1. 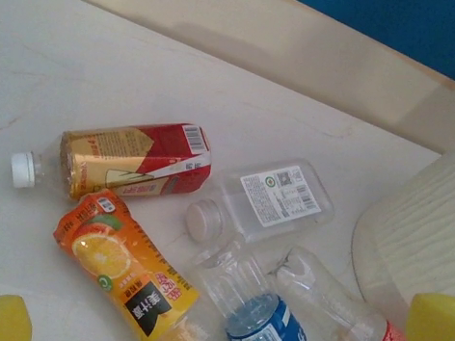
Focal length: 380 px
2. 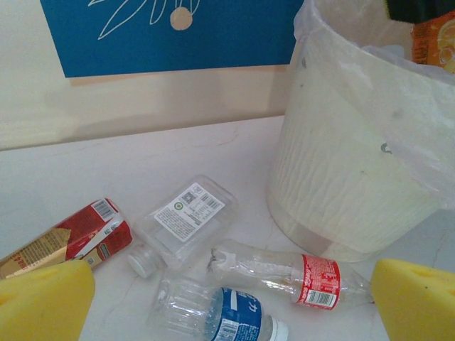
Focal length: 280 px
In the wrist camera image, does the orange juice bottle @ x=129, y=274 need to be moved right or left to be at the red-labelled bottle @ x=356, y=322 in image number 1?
right
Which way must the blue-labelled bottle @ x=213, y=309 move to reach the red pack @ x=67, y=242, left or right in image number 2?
left
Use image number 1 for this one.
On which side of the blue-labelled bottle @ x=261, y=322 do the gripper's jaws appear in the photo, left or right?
left
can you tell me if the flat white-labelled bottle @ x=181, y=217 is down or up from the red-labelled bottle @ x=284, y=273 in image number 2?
up
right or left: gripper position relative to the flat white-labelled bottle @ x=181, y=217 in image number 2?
right
